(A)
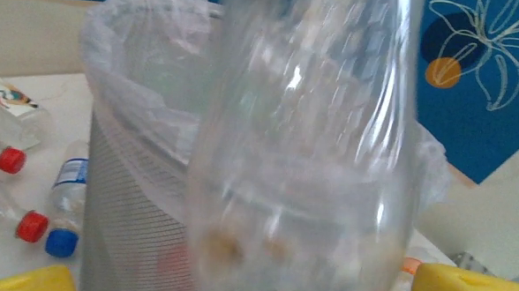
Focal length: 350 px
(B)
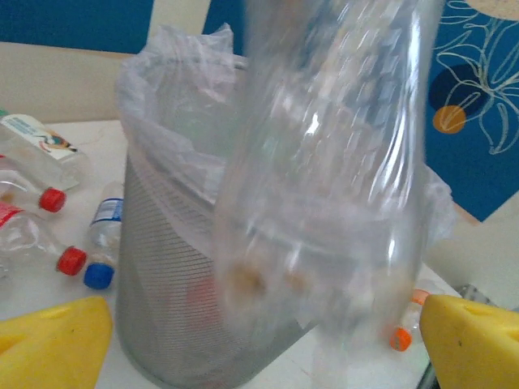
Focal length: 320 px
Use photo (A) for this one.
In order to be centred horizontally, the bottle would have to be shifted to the right.
